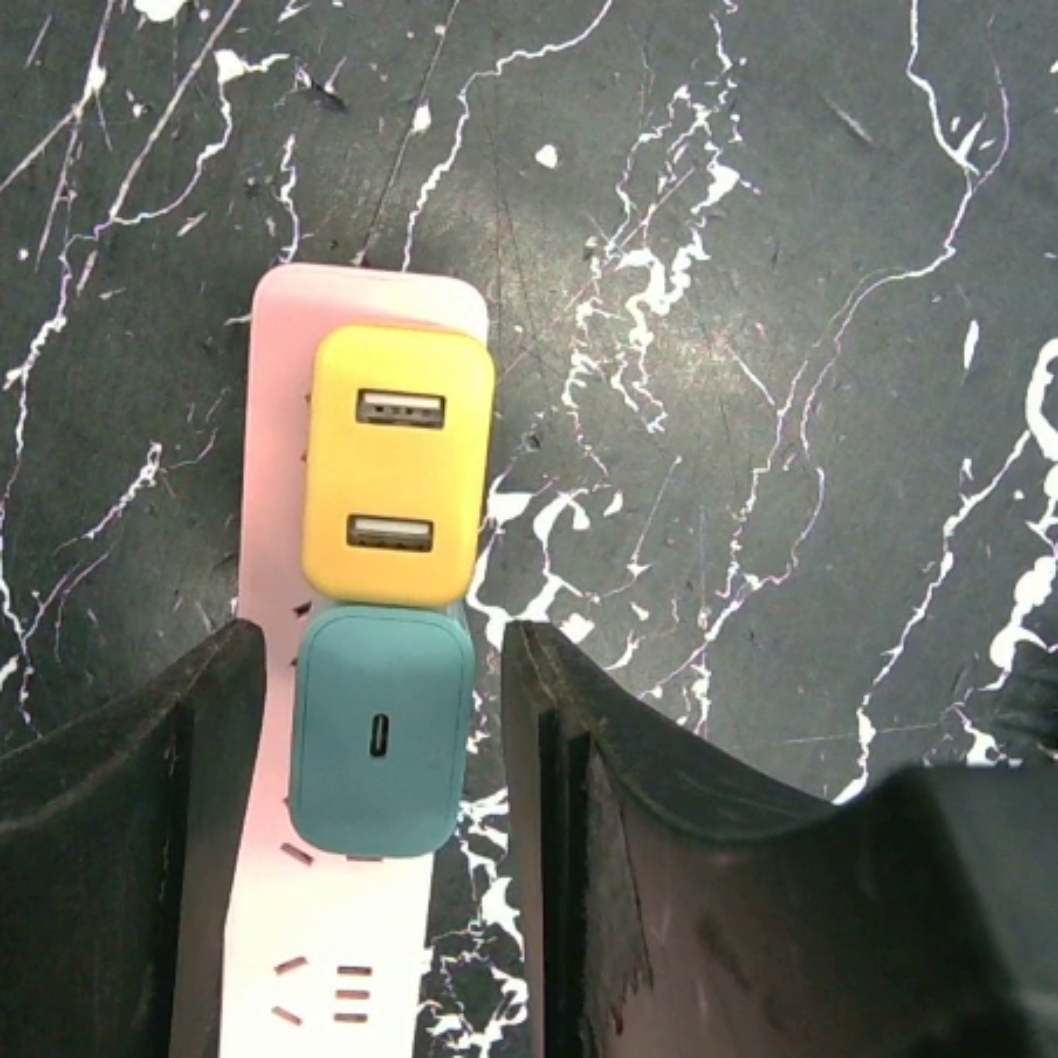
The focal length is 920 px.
Roughly how long would you say the yellow plug is?

around 1.6 inches

Edge to edge, how wide is the teal socket?

around 1.1 inches

Where along the depth axis is the yellow plug, counting from the camera?

around 5.1 inches

Estimate the real-world distance between the teal socket at x=380, y=670 and the yellow plug at x=401, y=396.

around 1.6 inches

Width of the yellow plug please.

around 1.0 inches

